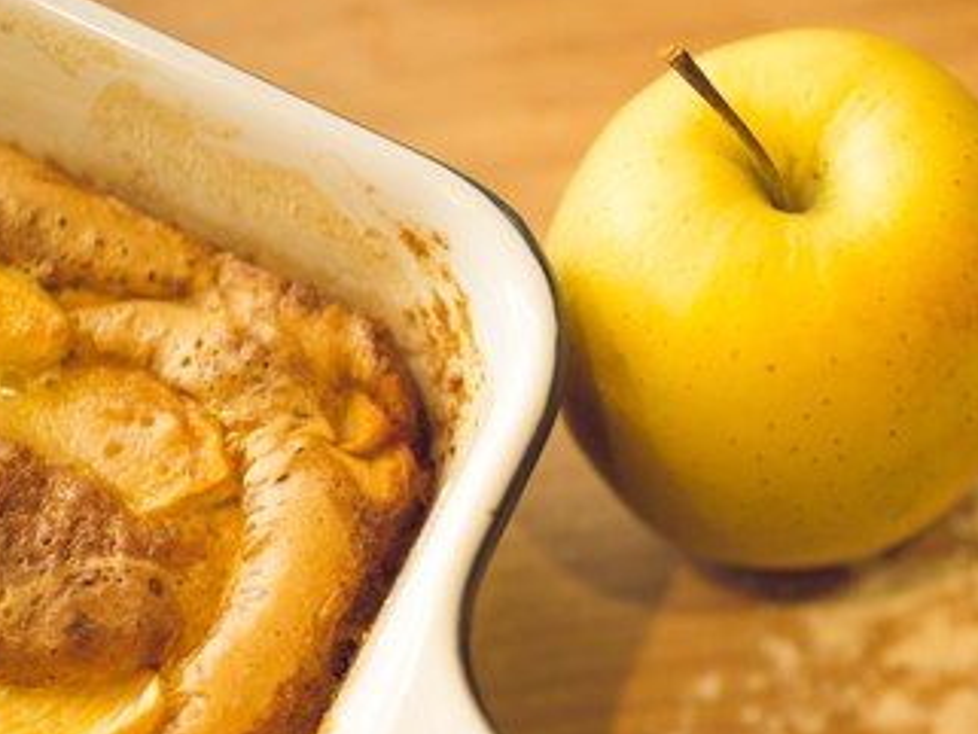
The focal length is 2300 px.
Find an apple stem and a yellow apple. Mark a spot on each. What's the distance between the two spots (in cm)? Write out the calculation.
Apple stem: at (732, 120), depth ≈ 30.0 cm
Yellow apple: at (802, 299), depth ≈ 29.7 cm
Difference in the image plane ≈ 2.5 cm
Depth difference = 30.0 - 29.7 = 0.3 cm
Total distance = √(difference in the image plane² + depth difference²) = √(2.5² + 0.3²) = 2.5 cm
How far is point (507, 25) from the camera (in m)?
0.386
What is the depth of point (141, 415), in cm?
30.0
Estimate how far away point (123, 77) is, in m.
0.302
